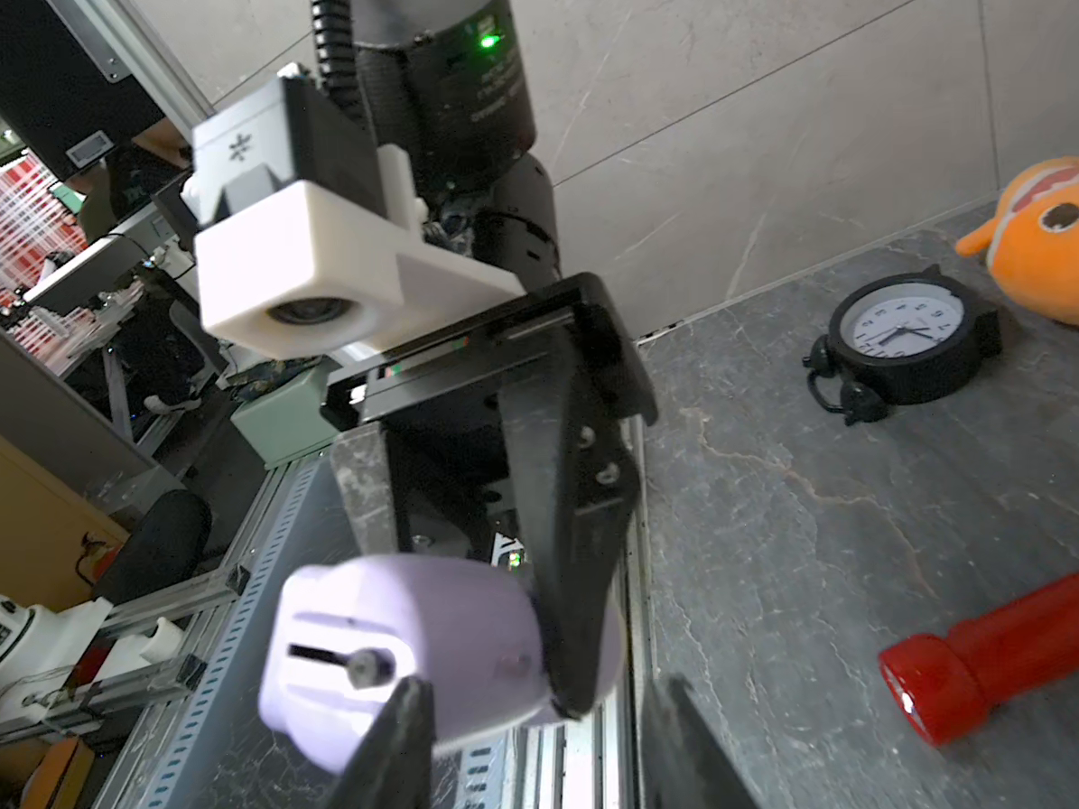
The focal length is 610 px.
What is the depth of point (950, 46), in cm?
58.1
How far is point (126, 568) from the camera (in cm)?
109.7
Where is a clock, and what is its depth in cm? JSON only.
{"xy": [915, 333], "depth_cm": 47.3}
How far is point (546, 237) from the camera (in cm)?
24.6
